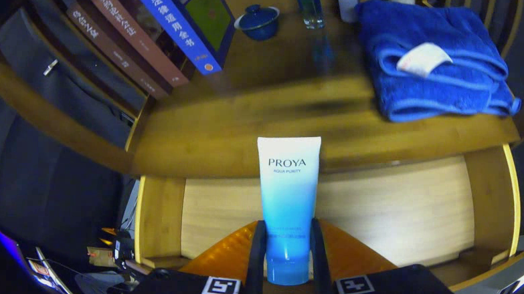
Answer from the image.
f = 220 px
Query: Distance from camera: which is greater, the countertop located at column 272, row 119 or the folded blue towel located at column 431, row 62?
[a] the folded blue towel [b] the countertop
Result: b
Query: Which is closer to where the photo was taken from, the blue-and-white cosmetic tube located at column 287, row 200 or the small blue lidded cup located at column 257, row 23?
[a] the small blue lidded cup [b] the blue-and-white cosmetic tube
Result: b
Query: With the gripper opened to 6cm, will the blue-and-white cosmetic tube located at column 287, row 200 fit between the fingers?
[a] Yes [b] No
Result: a
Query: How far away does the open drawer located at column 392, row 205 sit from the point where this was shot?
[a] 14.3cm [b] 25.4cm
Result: b
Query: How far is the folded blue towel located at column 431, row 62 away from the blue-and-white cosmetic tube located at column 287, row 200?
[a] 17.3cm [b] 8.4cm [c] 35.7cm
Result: a
